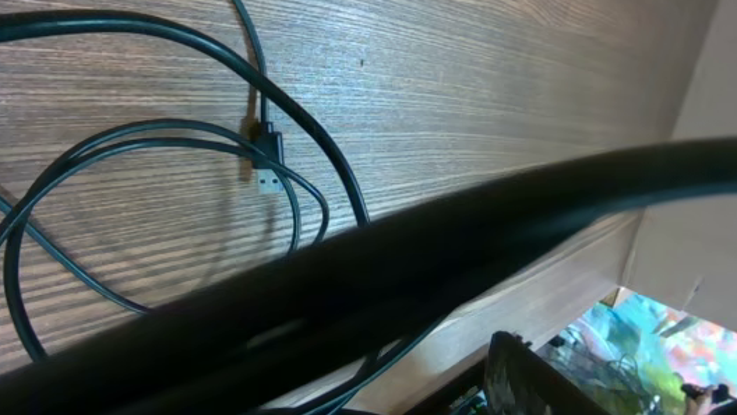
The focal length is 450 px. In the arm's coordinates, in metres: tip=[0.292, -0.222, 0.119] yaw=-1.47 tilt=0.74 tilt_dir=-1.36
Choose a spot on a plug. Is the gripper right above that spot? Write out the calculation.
Plug: pixel (265, 137)
Going straight down, the gripper lands at: (149, 178)
Offset right in the picture: about 0.052 m
Offset up in the picture: about 0.009 m
Picture right, in the arm's axes = (cos(yaw), sin(yaw)) = (cos(-1.47), sin(-1.47)) = (0.101, -0.995)
Picture up, in the arm's axes = (-sin(yaw), cos(yaw)) = (0.995, 0.101)
Move = offset right * picture right + offset up * picture up = 0.052 * (0.101, -0.995) + 0.009 * (0.995, 0.101) = (0.014, -0.051) m
New position = tip + move = (0.292, -0.222) + (0.014, -0.051) = (0.306, -0.273) m
Distance to move = sqrt(0.014^2 + (-0.051)^2) = 0.053 m
Lined up (within 0.02 m)? 0.053 >= 0.02, so no
